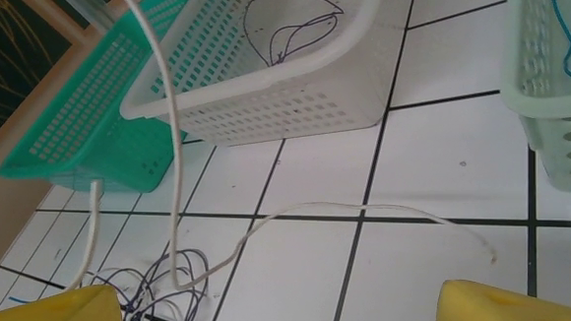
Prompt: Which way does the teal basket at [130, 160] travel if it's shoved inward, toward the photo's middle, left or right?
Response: Right.

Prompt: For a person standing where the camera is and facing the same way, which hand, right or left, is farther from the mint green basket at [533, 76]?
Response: Left.

